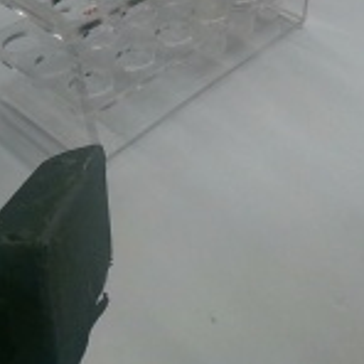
[request] Pick the farther one: the small rack at pixel (131, 5) or the spot at pixel (345, 121).
[reply] the spot at pixel (345, 121)
[request] I want to know how far the spot at pixel (325, 156) is from the camera.
[reply] ~23.6 cm
[request] Estimate the distance between the camera and the spot at pixel (222, 138).
[reply] ~24.7 cm
[request] Give me the range from the camera to the spot at pixel (89, 87).
[reply] ~22.6 cm
[request] If I drew a straight line from the spot at pixel (252, 15) to the small rack at pixel (131, 5), how long would it be?
[reply] ~9.7 cm
